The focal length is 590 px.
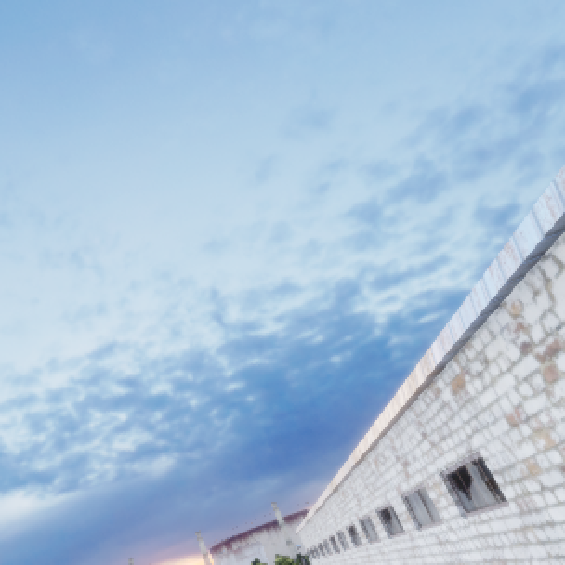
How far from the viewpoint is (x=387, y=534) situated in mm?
22741

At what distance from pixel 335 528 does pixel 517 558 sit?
940 inches

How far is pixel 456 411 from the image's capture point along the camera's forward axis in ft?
41.5

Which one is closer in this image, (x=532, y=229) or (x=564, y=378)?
(x=532, y=229)

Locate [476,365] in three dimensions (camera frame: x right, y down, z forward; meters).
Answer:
(3.18, 1.43, 11.05)

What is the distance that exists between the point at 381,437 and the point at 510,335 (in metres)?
9.39

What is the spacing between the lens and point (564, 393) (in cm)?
897

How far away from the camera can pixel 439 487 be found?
50.3ft

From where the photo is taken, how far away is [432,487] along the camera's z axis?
15.9 meters

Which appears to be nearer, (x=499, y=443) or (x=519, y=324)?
(x=519, y=324)

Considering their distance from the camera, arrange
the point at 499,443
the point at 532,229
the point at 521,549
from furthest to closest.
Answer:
1. the point at 521,549
2. the point at 499,443
3. the point at 532,229

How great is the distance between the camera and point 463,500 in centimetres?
1467

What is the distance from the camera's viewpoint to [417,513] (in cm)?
1876

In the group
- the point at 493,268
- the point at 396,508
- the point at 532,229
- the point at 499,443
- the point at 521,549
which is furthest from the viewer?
the point at 396,508

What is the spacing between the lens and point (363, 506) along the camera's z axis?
982 inches

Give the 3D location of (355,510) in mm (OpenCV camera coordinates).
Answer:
(2842, 9827, 26774)

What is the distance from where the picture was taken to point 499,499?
57.9m

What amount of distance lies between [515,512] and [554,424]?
3.18 metres

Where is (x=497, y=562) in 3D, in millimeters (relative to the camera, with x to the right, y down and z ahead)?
(4302, 5888, 13648)

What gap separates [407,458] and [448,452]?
314cm

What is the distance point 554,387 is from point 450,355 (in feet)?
8.38

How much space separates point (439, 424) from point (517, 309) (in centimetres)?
527

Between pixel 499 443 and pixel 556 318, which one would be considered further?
pixel 499 443
